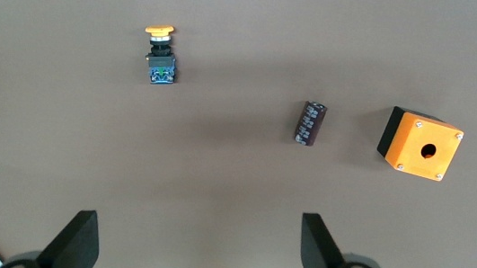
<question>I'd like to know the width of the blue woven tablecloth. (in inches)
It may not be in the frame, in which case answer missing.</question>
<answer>missing</answer>
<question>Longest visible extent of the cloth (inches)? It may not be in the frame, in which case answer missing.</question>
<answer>missing</answer>
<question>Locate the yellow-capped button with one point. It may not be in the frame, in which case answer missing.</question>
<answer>(162, 53)</answer>
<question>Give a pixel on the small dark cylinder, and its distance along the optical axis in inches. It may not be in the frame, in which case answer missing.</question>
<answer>(311, 121), 19.8 in</answer>
